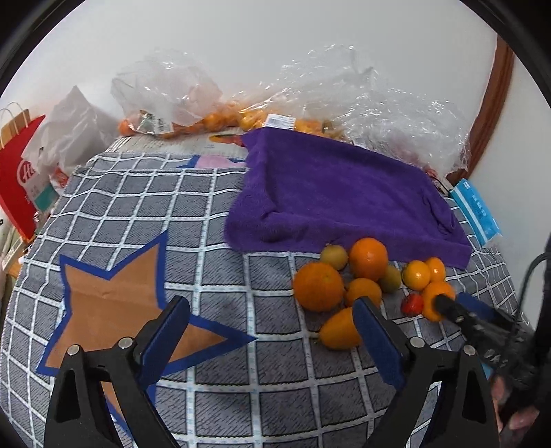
How much distance separates the camera from the purple terry towel near (x=338, y=192) in centimeters?
=> 27.1 cm
Who's closer to the camera, pixel (x=230, y=70) or pixel (x=247, y=397)?
=> pixel (x=247, y=397)
depth from camera for pixel (x=393, y=138)
Give it in centimeters.
=> 32.4 cm
What distance is pixel (x=377, y=292) from the camera at in centimeters?
=> 15.6 cm
depth from camera for pixel (x=375, y=224)
Give it in centimeters.
=> 24.5 cm
Can you tell how far pixel (x=310, y=222) is from the camera in centimeters?
=> 17.5 cm
